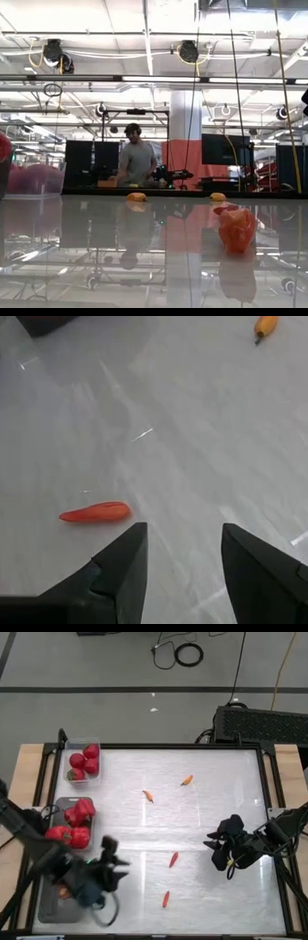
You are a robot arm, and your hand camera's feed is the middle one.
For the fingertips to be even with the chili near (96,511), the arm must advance 12.6 cm.
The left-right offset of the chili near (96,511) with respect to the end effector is 6.1 cm left.
